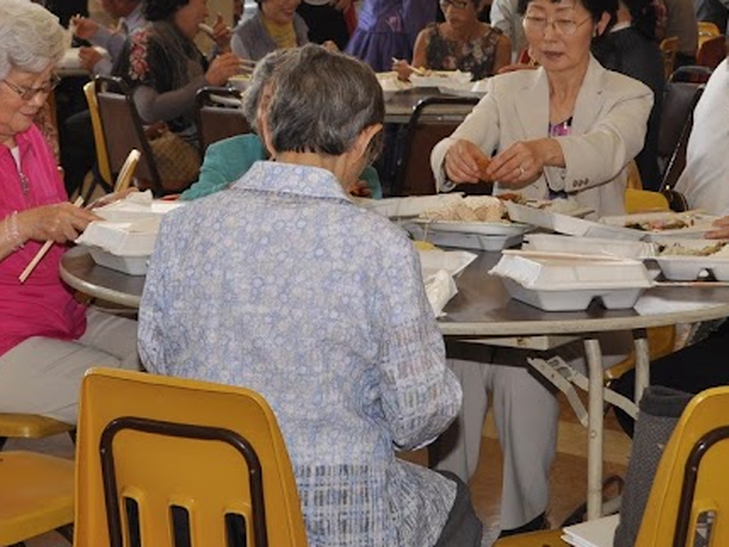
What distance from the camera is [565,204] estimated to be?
4.21 metres

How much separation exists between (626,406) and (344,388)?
3.60 ft

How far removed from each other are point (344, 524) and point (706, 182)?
2.39m

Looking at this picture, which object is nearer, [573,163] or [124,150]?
[573,163]

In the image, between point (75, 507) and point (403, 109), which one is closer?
point (75, 507)

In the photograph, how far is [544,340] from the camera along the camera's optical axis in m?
3.45

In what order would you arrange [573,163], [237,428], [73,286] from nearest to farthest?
[237,428] < [73,286] < [573,163]

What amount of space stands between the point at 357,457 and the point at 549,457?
1444 mm

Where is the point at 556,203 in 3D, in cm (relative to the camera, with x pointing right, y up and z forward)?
(43, 16, 422)

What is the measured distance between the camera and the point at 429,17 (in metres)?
8.67

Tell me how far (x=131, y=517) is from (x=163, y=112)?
4250mm

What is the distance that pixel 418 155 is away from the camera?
688 centimetres

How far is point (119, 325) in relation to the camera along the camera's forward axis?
3.96 meters

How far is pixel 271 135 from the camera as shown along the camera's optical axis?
2.90 m

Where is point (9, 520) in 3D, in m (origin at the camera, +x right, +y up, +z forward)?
(-0.58, -0.40, 3.09)

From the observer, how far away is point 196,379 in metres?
2.68

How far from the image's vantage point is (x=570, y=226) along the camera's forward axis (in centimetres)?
385

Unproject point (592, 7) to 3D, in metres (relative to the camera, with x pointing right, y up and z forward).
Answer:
(0.56, 0.65, 4.60)

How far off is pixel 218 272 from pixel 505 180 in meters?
1.70

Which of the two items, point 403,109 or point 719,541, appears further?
point 403,109

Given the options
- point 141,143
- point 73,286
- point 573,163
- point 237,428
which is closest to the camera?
point 237,428

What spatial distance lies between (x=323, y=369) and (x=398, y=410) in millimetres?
128

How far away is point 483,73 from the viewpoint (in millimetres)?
7882
